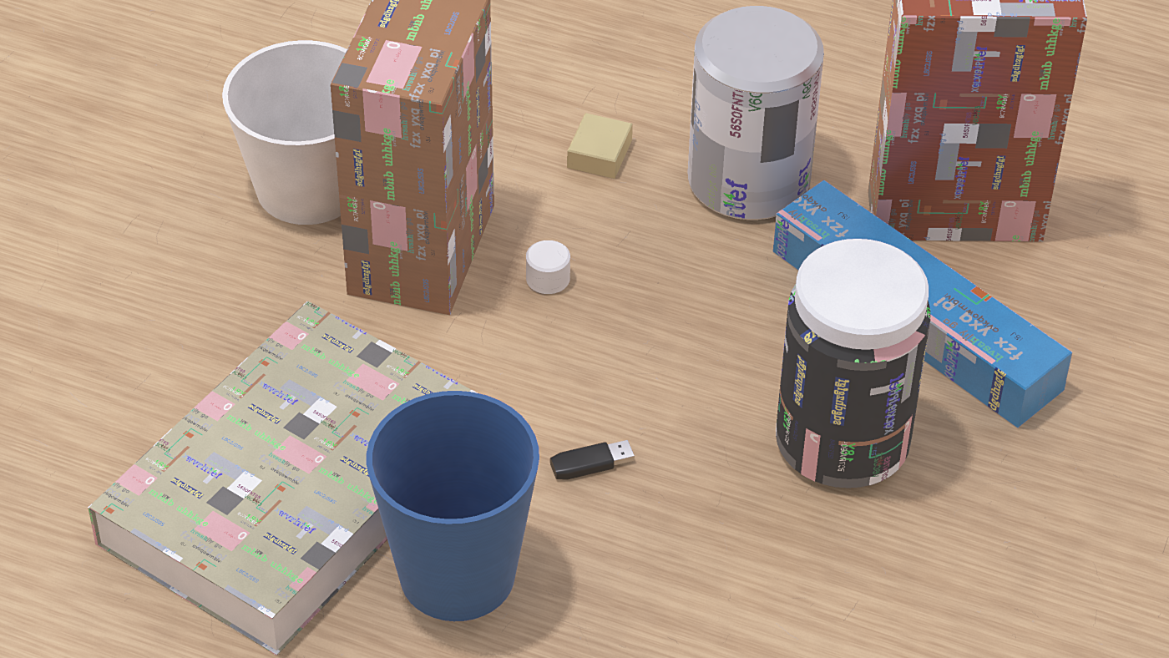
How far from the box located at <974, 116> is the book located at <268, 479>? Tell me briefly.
0.44 metres or so.
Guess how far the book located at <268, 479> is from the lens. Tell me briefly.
About 1.39 metres.
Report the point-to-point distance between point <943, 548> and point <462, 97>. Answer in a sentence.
It comes to 0.36 metres.
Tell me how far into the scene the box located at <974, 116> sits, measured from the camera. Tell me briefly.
1.49 metres or so.
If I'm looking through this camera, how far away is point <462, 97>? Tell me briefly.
Estimated at 1.44 metres.
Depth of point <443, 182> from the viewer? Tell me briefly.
Depth: 1.44 metres.
